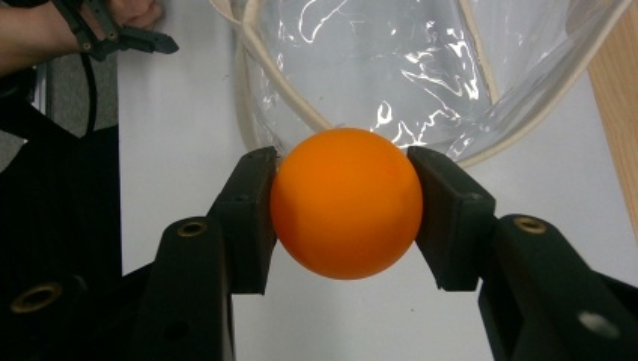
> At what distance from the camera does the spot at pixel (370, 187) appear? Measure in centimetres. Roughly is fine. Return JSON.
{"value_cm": 9}
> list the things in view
ball, gripper fingers, clear plastic bag, white table surface, person's hand
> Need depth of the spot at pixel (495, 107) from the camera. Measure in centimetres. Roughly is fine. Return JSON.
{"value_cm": 32}
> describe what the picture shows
A black gripper holds an orange ball over a white surface, with a clear plastic bag behind it and part of a person's hand at the top left.
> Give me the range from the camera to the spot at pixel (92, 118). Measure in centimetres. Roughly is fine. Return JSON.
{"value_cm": 56}
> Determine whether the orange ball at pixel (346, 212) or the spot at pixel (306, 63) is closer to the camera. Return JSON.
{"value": "orange ball at pixel (346, 212)"}
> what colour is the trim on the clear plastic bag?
cream / beige
